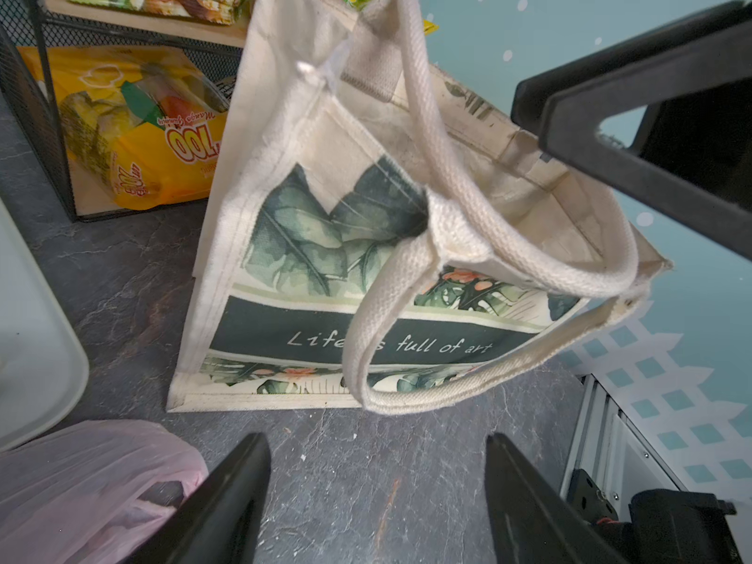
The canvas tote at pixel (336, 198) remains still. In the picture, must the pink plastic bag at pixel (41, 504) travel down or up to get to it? up
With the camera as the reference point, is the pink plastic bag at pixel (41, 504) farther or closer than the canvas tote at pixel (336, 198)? farther
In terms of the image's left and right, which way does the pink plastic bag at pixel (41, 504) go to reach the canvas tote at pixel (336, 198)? right
